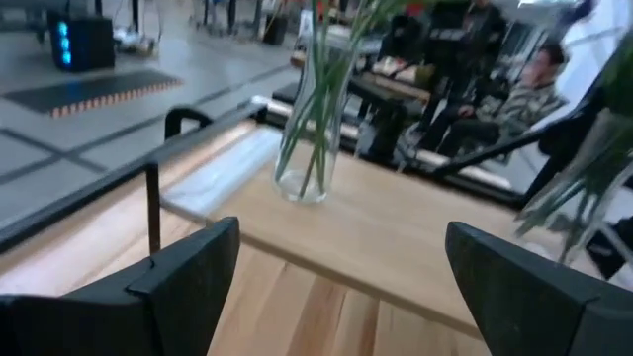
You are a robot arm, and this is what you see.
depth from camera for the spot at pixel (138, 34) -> Around 145.6 inches
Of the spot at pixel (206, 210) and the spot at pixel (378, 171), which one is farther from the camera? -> The spot at pixel (378, 171)
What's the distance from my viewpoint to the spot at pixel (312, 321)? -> Around 14.3 inches
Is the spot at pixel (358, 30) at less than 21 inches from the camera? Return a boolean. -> True
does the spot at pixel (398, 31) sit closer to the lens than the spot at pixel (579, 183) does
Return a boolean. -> False
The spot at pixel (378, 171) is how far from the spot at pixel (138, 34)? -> Around 169.3 inches
